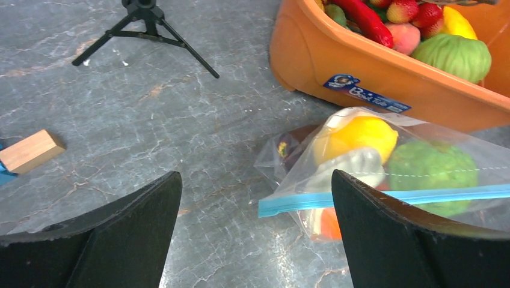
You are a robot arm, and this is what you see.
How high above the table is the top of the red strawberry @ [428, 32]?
It reaches 94 mm.
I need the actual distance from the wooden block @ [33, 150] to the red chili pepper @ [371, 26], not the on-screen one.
Roughly 456 mm in a straight line.
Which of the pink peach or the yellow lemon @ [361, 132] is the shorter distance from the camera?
The yellow lemon is closer to the camera.
